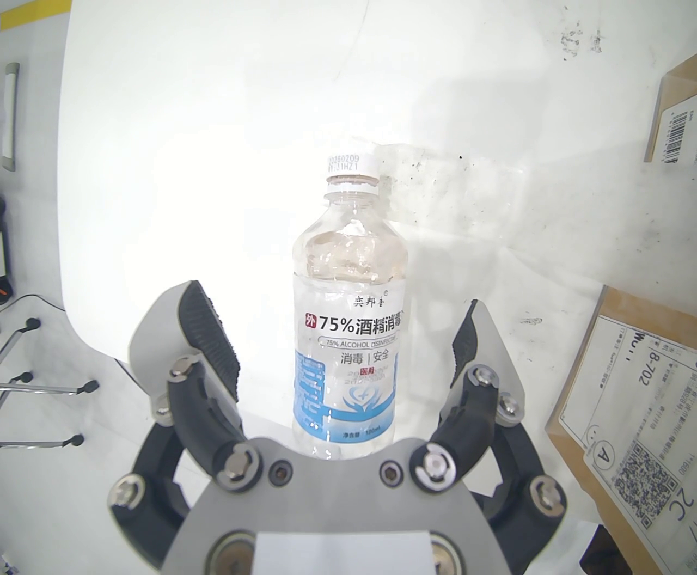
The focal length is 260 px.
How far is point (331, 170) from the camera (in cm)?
13.6
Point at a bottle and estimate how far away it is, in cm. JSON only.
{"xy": [349, 260], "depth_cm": 12.9}
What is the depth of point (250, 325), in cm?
21.6
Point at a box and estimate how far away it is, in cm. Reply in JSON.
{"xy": [611, 398], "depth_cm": 12.7}
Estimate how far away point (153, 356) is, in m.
0.087
